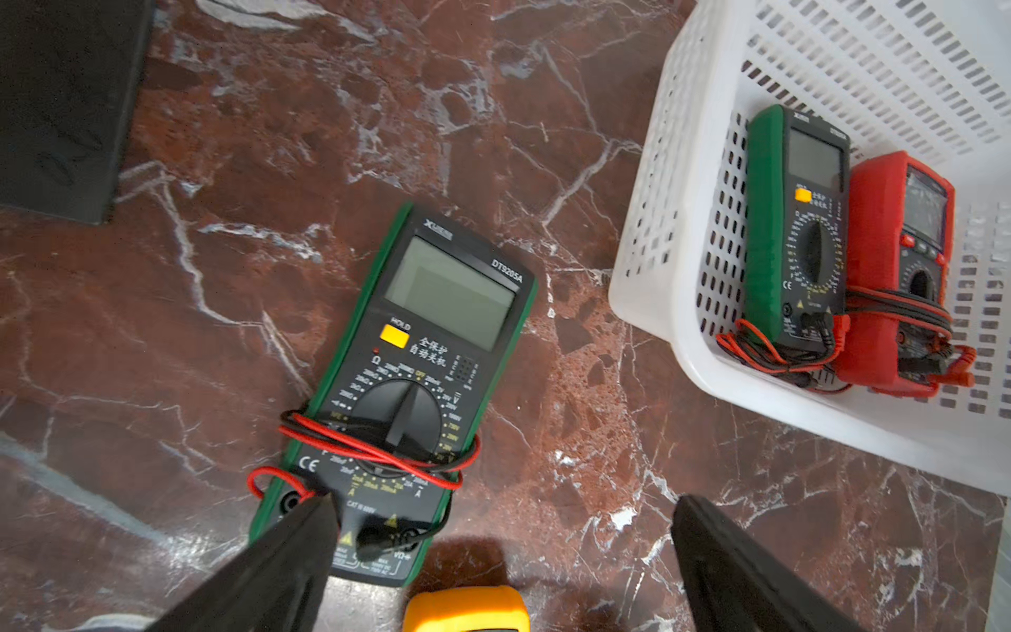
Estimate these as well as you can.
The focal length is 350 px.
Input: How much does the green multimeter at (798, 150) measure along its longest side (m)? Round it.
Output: 0.17 m, roughly.
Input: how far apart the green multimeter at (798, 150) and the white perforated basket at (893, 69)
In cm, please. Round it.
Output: Around 7 cm.
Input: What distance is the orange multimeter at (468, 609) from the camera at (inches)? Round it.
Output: About 8 in.
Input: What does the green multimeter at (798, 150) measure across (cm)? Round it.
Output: My estimate is 8 cm.
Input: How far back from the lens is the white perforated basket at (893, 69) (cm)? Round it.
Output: Approximately 24 cm.
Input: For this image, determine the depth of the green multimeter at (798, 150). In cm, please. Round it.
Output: The green multimeter at (798, 150) sits about 27 cm away.
